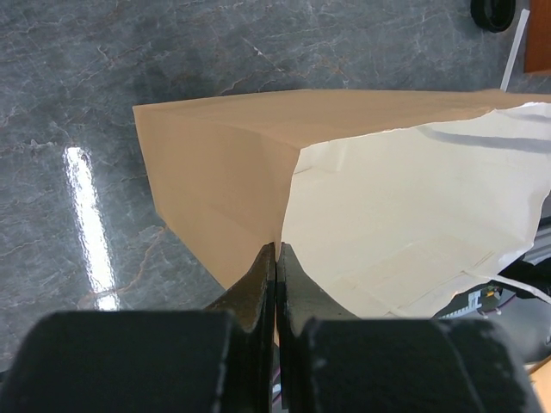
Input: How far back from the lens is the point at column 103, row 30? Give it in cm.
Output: Approximately 33.1 centimetres.
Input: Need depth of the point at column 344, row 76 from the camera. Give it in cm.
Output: Approximately 45.7 centimetres.
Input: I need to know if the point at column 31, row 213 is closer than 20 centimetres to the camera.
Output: No.
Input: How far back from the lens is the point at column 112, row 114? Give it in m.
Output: Approximately 0.347 metres.
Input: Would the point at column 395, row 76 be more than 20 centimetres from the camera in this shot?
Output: Yes.
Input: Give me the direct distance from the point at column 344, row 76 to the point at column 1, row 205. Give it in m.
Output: Approximately 0.420 metres.
